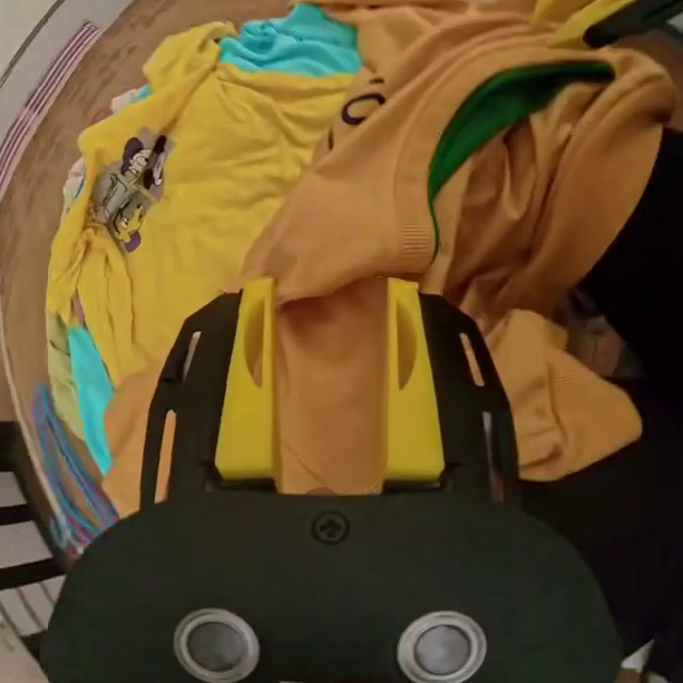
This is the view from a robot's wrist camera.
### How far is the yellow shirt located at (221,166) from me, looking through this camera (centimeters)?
about 34.0 cm

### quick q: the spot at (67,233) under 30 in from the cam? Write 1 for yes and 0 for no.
1

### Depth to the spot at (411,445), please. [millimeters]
about 72 mm

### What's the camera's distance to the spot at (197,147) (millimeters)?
about 336 mm

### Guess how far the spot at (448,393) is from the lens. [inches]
about 3.2 in

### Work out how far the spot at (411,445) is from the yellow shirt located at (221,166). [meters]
about 0.400 m

